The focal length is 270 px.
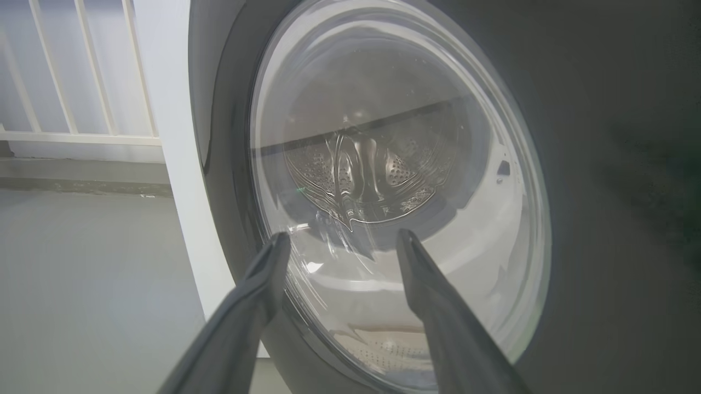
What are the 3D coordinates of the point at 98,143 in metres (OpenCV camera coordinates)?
(-1.029, -0.201, 1.067)

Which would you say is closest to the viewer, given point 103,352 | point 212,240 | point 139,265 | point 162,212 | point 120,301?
point 212,240

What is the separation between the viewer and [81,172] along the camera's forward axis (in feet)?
3.564

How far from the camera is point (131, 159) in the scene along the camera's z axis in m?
1.179

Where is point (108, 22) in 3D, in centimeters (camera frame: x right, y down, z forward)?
(-84.2, -59.5, 88.9)

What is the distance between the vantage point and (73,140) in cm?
105.4

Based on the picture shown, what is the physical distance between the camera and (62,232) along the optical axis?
0.851 metres

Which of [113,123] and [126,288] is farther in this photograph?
[113,123]

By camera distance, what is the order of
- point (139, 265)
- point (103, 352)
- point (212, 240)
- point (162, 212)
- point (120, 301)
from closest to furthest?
point (212, 240), point (103, 352), point (120, 301), point (139, 265), point (162, 212)

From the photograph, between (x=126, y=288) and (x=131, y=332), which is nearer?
(x=131, y=332)

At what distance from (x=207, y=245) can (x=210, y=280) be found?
7.2cm

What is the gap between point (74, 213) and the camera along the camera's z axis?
0.964 m

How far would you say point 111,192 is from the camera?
3.586 ft

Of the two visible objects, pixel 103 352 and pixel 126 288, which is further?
pixel 126 288

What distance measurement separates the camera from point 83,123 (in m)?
1.036

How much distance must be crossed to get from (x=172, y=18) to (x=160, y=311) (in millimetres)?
647

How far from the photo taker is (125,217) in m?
0.978

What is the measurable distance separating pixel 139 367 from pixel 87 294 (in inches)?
11.83

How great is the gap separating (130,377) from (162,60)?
0.579 meters

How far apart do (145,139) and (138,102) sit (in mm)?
150

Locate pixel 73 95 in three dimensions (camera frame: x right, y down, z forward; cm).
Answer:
(-106.4, -37.3, 98.1)

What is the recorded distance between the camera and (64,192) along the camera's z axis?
1079mm

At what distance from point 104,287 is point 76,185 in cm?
64.8
